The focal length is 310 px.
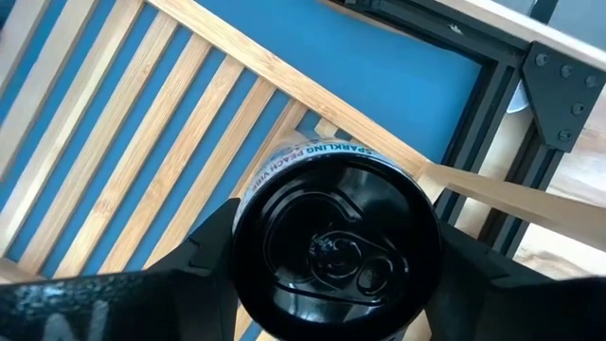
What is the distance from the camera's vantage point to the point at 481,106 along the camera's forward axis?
0.211 meters

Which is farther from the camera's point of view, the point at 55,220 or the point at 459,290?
the point at 55,220

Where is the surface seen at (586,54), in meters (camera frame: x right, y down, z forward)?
(0.187, -0.078, 0.203)

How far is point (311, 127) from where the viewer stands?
22.4 centimetres

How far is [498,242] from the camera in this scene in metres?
0.221

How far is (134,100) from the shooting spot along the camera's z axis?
0.217 meters

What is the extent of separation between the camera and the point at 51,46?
0.684 ft

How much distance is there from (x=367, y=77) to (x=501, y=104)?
93 mm

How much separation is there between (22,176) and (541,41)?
372mm

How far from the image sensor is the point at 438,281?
0.080 metres

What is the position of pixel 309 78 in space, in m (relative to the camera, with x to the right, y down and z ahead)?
(0.003, -0.066, 0.217)

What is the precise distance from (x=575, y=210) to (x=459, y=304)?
0.072m

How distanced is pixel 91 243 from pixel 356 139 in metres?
0.209

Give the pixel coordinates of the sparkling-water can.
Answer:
(337, 241)

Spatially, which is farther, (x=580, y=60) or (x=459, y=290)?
(x=580, y=60)

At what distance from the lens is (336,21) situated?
0.696 feet

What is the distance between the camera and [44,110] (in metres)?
0.216
